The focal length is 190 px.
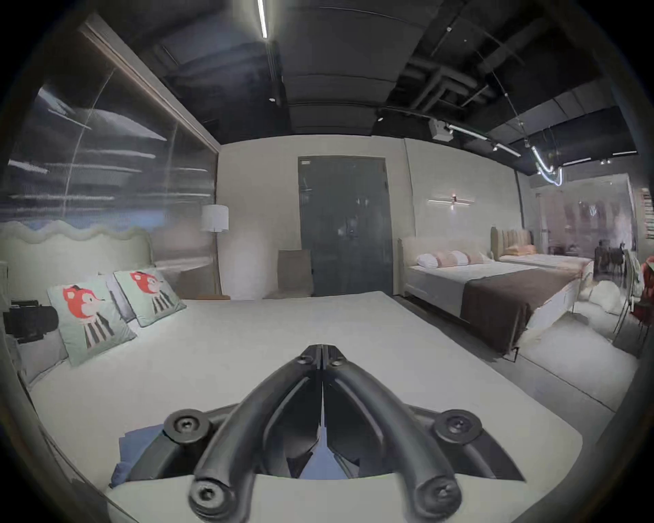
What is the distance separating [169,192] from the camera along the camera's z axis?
62.37 inches

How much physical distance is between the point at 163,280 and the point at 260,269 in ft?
5.966

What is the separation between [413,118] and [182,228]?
4340 millimetres

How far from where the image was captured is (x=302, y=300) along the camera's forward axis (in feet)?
4.318

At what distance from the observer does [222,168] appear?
270.7 cm

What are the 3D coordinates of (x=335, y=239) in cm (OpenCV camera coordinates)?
(13.2, -36.1, 297.0)

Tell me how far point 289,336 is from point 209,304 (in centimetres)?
83.2

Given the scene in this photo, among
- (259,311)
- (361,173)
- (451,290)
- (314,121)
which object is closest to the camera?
(259,311)

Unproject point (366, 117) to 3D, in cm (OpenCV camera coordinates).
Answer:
(59.5, -217.8, 235.5)

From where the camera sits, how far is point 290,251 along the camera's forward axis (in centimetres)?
211.4

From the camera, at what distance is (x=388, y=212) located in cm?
299.4

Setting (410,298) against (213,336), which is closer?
(213,336)

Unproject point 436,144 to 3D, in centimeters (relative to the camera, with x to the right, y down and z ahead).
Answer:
(214.1, -230.5, 293.2)

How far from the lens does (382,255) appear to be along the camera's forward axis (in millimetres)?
3050

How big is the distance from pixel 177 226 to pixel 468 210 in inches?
186.19

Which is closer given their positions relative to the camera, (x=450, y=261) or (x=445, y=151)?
(x=450, y=261)

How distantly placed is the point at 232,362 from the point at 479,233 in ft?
14.366

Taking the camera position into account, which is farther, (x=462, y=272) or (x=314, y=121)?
(x=314, y=121)

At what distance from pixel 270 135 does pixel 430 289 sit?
133.67 inches

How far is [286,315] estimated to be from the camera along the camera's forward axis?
3.360 feet

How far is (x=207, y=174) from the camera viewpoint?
7.979ft

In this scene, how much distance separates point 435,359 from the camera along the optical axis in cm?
51.0

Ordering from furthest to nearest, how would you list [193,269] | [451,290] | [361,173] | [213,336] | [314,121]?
[361,173] → [314,121] → [193,269] → [451,290] → [213,336]
